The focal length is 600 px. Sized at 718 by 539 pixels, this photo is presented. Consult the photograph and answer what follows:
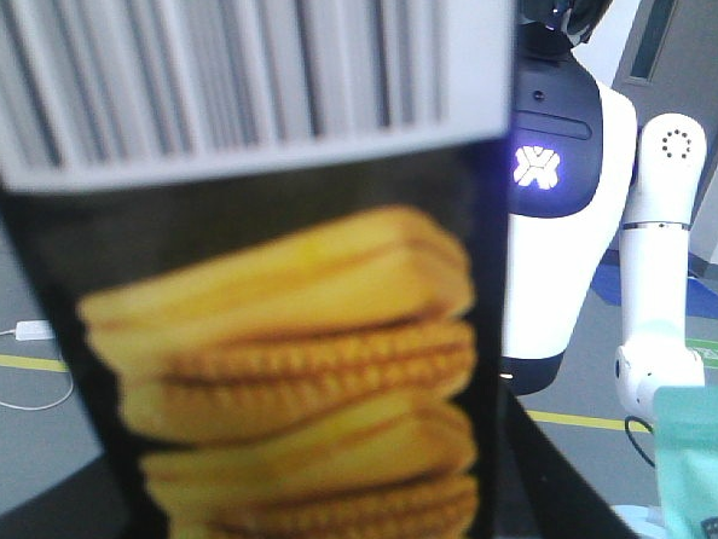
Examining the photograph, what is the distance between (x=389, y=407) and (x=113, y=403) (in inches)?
1.13

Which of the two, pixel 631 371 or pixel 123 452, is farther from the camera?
pixel 631 371

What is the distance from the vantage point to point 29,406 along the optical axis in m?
1.75

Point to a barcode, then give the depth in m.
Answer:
(255, 70), 0.051 m

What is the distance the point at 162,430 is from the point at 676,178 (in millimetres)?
851

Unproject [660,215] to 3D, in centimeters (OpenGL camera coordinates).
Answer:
(39.9, 7.2, -79.7)

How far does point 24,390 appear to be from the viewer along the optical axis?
1811 mm

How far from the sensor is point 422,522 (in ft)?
0.22

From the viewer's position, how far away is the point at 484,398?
6.7 cm

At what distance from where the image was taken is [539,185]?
2.290 feet

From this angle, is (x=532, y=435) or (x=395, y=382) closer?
(x=395, y=382)

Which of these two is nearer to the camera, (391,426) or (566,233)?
(391,426)

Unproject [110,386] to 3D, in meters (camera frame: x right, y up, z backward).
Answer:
(-0.025, -0.012, -0.062)

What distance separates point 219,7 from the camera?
1.98 inches

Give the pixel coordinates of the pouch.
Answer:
(708,464)

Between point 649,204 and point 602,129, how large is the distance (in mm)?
141

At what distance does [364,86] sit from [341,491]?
4.2 cm

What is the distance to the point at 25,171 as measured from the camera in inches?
2.09

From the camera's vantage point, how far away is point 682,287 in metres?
0.79
